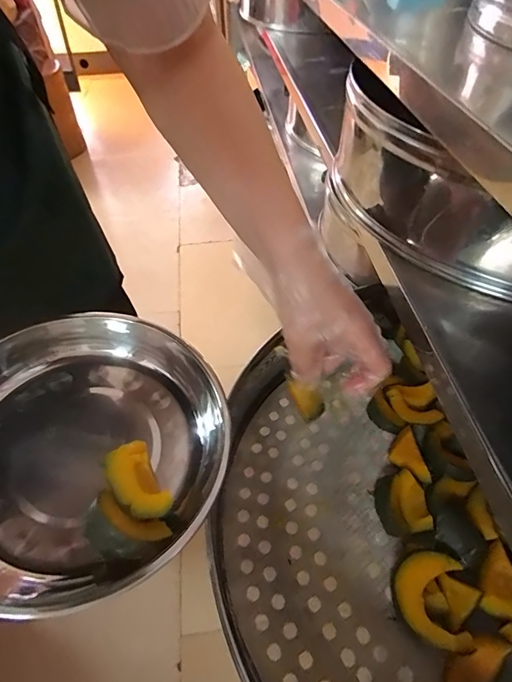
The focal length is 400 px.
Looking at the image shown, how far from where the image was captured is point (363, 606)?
36.1 cm

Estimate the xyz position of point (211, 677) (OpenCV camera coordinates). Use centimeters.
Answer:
(-7.7, 58.1, 68.9)

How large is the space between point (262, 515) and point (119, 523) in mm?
176

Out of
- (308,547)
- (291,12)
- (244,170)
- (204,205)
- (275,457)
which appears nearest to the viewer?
(244,170)

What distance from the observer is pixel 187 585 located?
76.9 cm

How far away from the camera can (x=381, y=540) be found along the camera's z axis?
0.39 metres

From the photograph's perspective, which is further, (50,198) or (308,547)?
(50,198)

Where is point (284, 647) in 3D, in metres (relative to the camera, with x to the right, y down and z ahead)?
(0.024, 0.264, 0.342)

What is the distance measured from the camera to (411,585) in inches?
13.71

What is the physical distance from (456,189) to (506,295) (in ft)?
0.41

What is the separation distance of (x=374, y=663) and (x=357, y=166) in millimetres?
509

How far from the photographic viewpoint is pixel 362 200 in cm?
45.8

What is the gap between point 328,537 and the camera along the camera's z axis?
1.308 feet

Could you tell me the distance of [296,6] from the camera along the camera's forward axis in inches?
42.47

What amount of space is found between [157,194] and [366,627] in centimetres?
191.1

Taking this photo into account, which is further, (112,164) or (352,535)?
(112,164)

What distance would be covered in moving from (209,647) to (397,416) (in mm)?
577

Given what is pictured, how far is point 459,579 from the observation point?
1.167 feet

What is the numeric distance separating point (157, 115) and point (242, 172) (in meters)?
0.09

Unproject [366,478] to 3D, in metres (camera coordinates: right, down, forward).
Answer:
(0.121, 0.150, 0.436)

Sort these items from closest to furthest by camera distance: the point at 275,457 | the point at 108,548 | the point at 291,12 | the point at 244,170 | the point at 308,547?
the point at 108,548 → the point at 244,170 → the point at 308,547 → the point at 275,457 → the point at 291,12

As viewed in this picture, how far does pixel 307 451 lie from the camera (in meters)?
0.46

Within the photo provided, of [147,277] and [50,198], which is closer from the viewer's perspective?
[50,198]
